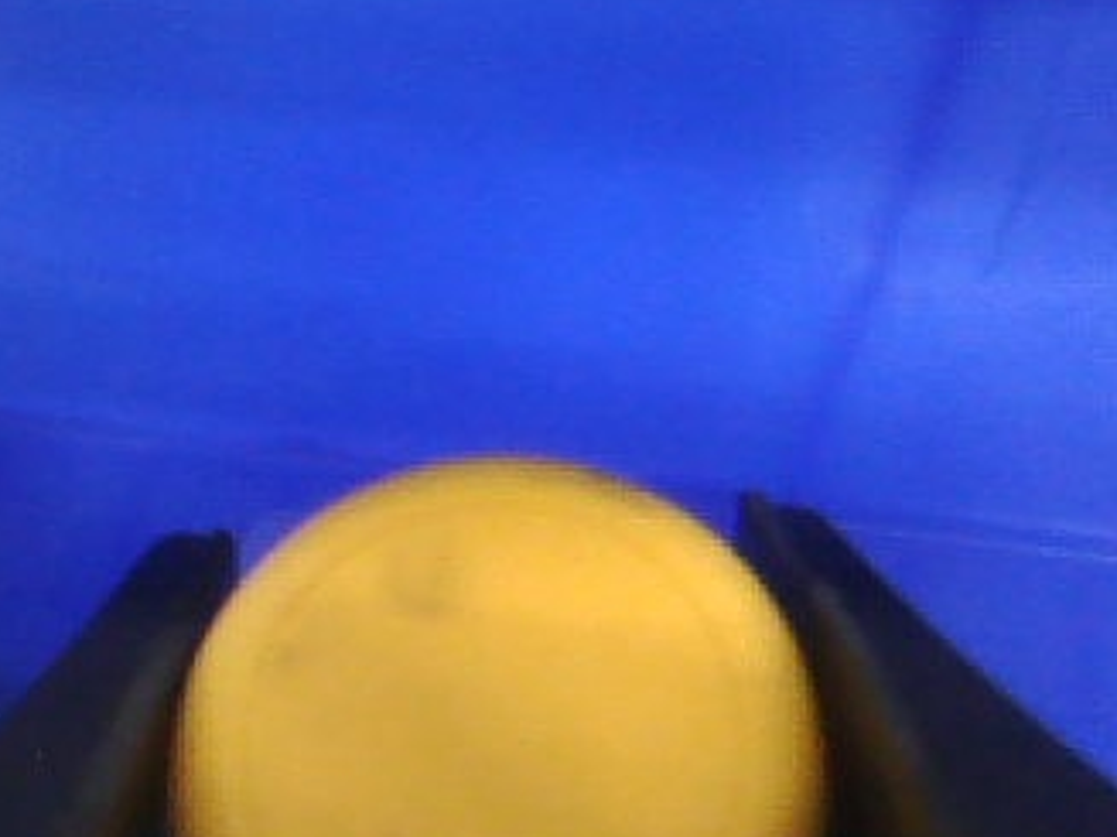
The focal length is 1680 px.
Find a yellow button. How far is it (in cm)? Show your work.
Position in the image: (503, 753)
Opposite edges: (175, 755), (824, 755)
Size in pixels = 824 - 175 = 649 px
Physical size ~ 3.5 cm
Depth = focal length * physical size / size in pixels = 1680 * 3.5 / 649 = 9.1 cm
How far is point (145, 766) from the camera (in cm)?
8.6
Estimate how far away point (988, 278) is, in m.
0.173
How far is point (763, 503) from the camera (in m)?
0.118
